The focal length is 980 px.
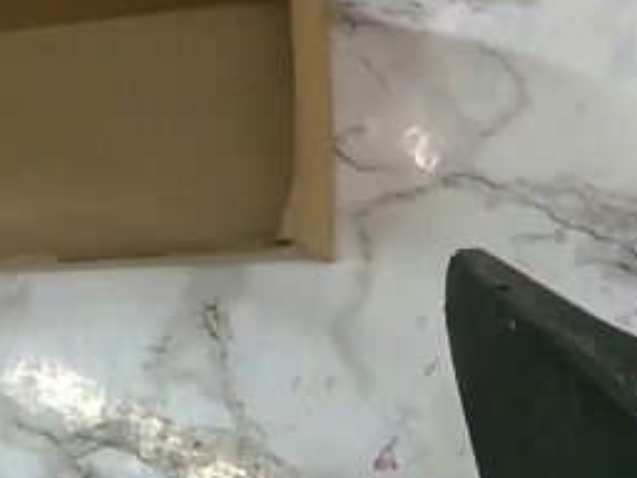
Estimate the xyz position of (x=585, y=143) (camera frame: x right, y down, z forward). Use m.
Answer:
(0.080, -0.030, 0.305)

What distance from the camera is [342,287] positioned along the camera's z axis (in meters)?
0.32

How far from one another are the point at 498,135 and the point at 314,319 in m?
0.08

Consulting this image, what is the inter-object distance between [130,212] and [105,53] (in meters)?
0.06

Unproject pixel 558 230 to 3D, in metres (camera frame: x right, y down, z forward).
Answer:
(0.071, -0.003, 0.305)

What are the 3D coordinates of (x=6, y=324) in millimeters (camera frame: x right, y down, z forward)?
(-111, 30, 340)

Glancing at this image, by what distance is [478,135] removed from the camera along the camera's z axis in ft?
1.02

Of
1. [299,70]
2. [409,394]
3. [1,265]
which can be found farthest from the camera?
[1,265]

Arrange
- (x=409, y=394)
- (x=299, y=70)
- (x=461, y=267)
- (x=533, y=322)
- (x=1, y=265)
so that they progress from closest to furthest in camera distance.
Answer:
(x=533, y=322) → (x=461, y=267) → (x=299, y=70) → (x=409, y=394) → (x=1, y=265)

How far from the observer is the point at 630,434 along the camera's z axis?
0.09 m

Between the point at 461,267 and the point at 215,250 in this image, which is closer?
the point at 461,267

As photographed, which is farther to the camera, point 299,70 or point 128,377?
point 128,377

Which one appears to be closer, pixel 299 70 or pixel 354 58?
pixel 299 70

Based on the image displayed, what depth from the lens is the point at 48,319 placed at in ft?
1.11

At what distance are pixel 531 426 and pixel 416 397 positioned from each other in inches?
7.76

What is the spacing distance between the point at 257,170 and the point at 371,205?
3.9cm

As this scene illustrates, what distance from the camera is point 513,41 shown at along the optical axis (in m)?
0.31

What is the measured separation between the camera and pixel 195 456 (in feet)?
1.06

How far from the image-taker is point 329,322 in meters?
0.32

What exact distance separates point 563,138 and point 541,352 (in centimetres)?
20.7

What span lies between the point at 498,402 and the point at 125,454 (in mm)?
225

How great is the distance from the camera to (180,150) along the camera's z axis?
1.074 feet

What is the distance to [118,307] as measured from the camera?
1.091 ft
